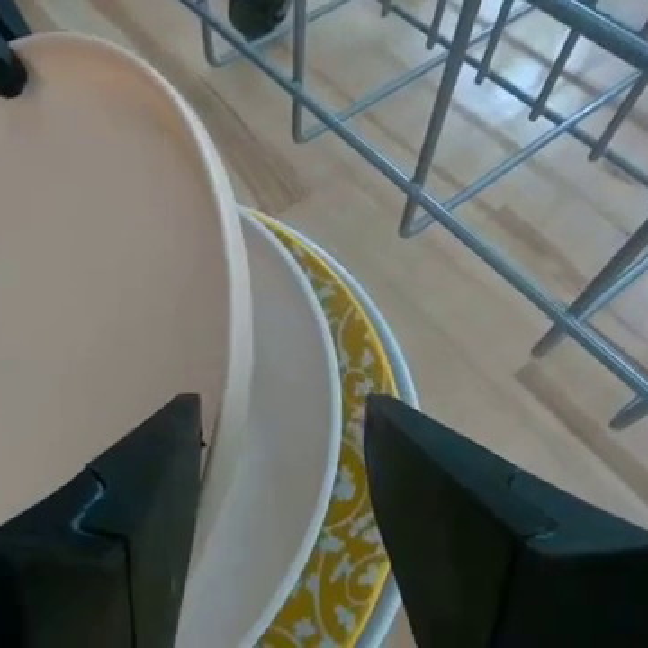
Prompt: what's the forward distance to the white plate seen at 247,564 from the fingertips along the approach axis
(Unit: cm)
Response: 3.1cm.

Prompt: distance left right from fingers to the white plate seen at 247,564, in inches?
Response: Left: 0.4in.

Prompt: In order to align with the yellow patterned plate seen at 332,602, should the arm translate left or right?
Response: Right.

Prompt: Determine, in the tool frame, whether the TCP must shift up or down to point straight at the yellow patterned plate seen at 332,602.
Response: Down.

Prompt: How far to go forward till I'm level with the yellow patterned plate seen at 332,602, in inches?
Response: 1.5in.

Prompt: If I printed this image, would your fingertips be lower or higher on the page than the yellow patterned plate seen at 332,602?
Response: Higher.

